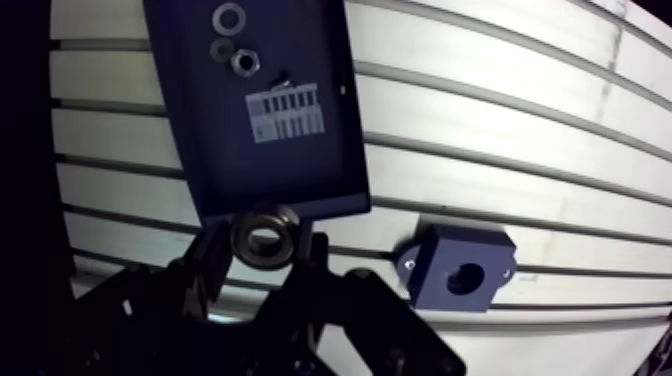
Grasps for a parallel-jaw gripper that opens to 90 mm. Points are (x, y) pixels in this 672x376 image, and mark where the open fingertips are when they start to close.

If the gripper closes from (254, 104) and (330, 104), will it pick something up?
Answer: No

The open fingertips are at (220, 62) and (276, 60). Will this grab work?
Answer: Yes

